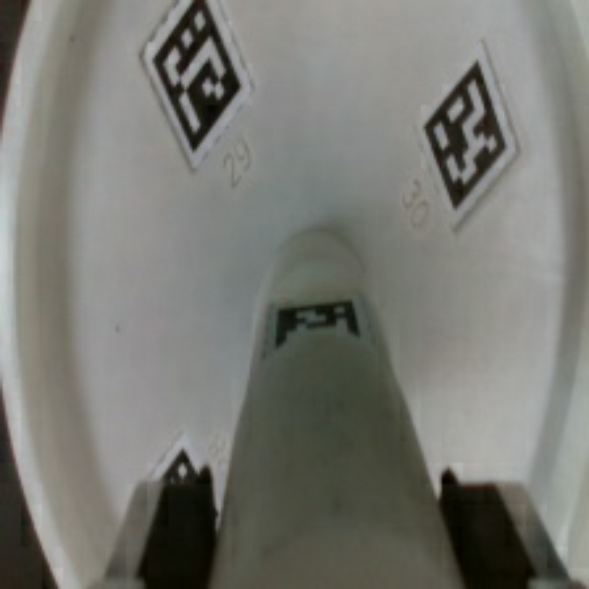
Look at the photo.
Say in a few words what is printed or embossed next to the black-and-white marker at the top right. The number 30
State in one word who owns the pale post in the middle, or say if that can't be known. Unknown
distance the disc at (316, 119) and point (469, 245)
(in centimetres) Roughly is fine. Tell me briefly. Straight-line distance, the disc at (316, 119) to point (469, 245): 6 centimetres.
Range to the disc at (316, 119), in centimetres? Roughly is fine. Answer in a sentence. The z-distance from the camera to the disc at (316, 119) is 14 centimetres.
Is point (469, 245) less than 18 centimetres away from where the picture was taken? yes
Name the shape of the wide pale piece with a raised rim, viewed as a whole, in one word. Round
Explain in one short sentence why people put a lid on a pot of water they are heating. A lid traps heat so the water boils faster.
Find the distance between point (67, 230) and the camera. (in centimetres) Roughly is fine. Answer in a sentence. The range from the camera to point (67, 230) is 14 centimetres.
